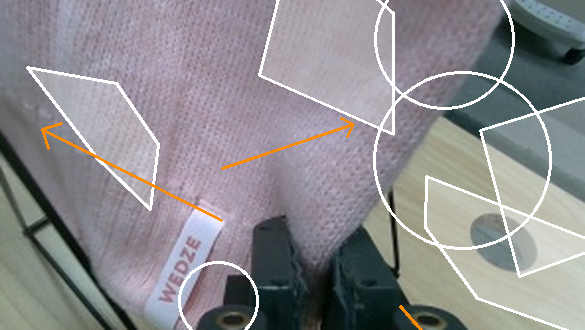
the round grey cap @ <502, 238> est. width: 50 mm.
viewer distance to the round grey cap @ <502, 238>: 325 mm.
